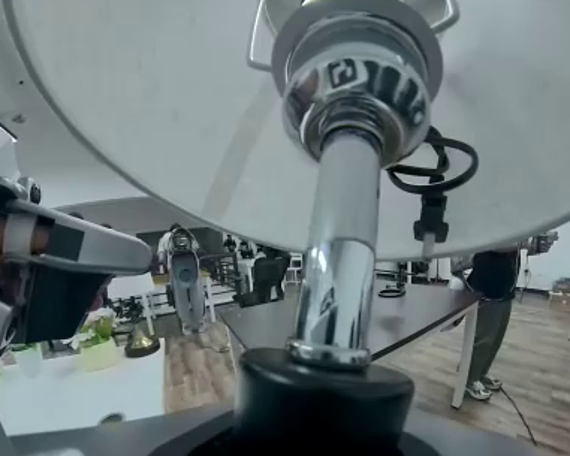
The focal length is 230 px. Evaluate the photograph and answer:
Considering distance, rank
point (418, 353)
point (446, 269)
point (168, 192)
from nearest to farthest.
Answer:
point (168, 192), point (418, 353), point (446, 269)

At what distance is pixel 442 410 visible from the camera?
2.883ft

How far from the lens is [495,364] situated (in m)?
1.156

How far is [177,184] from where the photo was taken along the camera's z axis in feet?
0.427

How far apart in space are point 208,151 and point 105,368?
2.494 feet

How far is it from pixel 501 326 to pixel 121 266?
171.6 centimetres

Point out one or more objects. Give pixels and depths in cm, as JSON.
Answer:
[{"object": "chrome stem", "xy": [337, 251], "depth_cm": 5.0}]

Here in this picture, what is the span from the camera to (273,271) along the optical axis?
7.887 feet

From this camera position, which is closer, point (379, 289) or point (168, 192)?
point (168, 192)

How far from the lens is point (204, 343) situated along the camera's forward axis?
90.28 inches

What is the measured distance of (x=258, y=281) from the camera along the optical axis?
2.358 meters

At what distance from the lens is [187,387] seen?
1.408 meters

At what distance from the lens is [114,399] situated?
0.360 m

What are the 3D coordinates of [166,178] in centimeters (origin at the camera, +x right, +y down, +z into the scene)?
(-6.7, -3.0, 12.7)

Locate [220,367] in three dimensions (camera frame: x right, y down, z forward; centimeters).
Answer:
(-59.9, 119.6, 172.3)

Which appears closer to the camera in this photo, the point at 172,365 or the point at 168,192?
the point at 168,192

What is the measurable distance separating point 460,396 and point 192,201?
1649mm

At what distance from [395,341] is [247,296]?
2.084 meters
